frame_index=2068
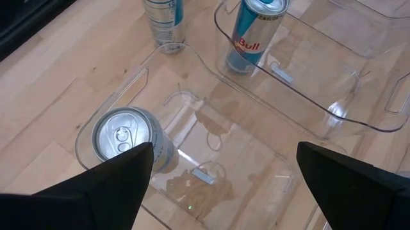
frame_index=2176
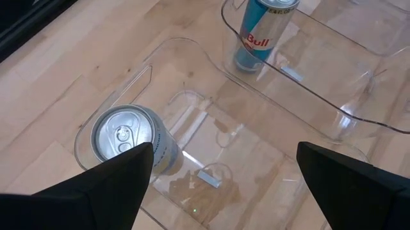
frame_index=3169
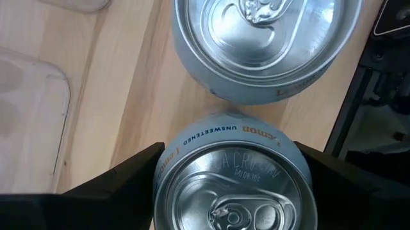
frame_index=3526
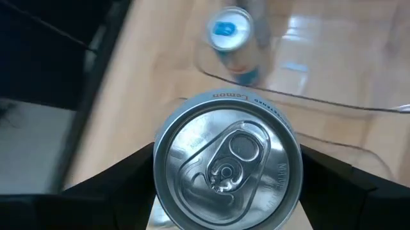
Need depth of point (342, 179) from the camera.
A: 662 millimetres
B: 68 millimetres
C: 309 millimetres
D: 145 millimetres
B

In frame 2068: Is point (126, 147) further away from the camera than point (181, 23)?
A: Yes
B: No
B

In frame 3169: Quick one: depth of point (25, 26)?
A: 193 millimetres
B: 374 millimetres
A

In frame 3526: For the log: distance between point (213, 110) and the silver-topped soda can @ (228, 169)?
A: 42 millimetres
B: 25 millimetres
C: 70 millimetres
B

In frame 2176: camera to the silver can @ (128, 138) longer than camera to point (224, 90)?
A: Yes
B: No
B

